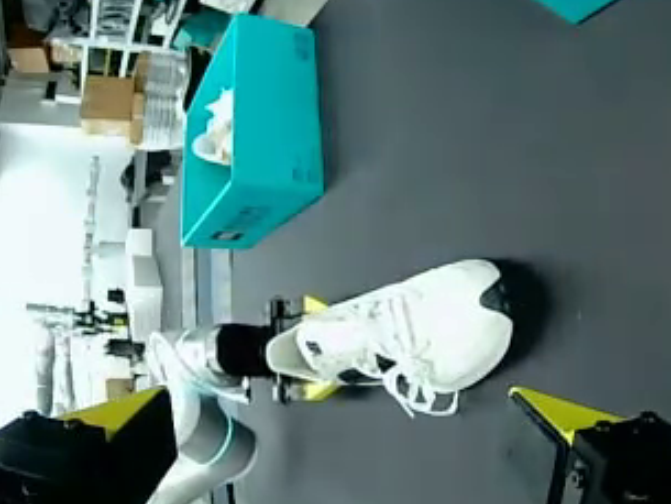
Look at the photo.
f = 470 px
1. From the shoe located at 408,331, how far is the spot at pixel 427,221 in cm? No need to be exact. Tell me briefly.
Just about 14 centimeters.
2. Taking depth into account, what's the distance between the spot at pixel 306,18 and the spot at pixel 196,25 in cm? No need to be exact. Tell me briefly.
~142 centimeters
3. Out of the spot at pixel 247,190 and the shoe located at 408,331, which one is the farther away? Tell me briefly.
Probably the spot at pixel 247,190.
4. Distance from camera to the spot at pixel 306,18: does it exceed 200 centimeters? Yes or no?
yes
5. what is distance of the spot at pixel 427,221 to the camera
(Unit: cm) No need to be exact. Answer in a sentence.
The depth is 46 centimeters.
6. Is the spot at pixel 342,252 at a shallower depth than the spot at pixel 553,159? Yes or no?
no
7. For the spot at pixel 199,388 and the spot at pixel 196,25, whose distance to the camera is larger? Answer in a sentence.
That would be the spot at pixel 196,25.
